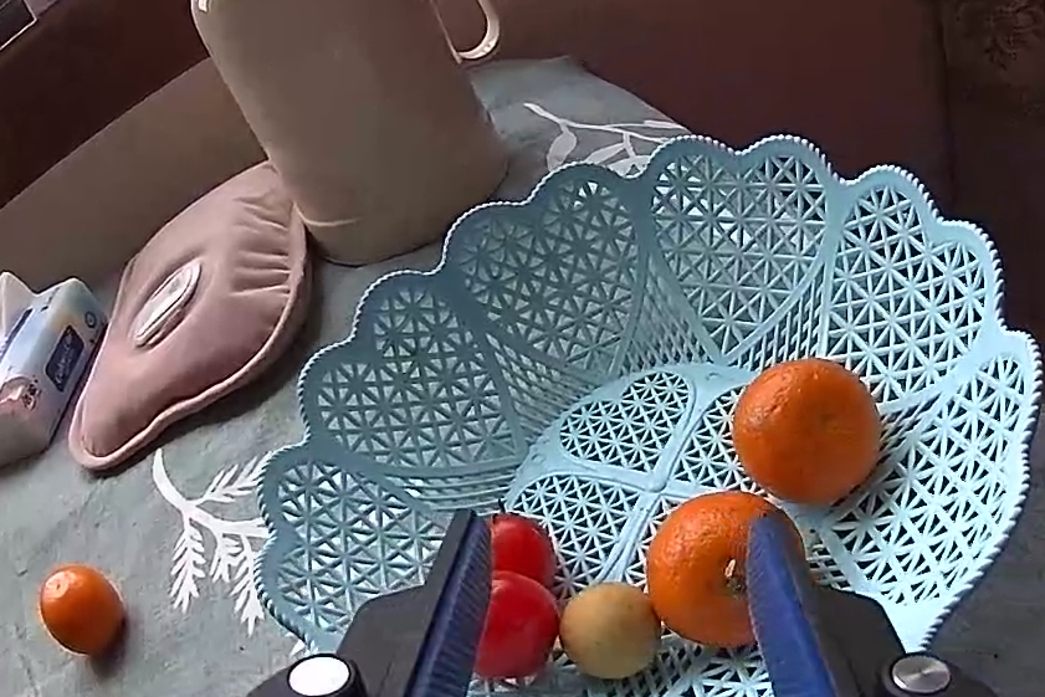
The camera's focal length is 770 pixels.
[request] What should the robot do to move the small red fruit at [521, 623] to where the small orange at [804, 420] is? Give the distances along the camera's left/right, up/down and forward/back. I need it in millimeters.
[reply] right: 72, up: 49 and forward: 12
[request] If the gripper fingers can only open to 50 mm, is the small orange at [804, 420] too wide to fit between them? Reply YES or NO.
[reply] NO
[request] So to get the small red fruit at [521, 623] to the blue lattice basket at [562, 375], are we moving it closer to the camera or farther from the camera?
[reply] farther
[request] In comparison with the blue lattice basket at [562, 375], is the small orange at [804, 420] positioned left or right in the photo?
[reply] right
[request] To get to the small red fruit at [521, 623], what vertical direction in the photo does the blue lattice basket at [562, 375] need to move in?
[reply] down
